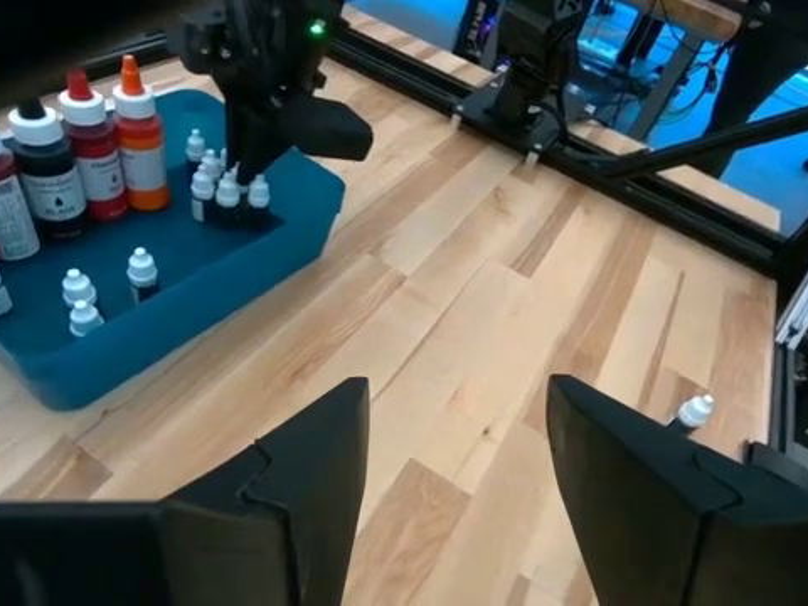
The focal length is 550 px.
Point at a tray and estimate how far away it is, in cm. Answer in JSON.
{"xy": [224, 266], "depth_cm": 35.8}
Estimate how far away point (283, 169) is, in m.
0.460
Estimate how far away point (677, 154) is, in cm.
59.7
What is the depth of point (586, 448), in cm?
8.5
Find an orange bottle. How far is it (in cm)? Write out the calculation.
Location: (142, 137)
Opposite edges: (127, 56), (152, 208)
Size in the image = sqrt((152 - 127)^2 + (208 - 56)^2) = 154 px
Actual size ≈ 11.7 cm
Distance from the camera = focal length * actual size / size in the image = 550 * 11.7 / 154 = 41.8 cm
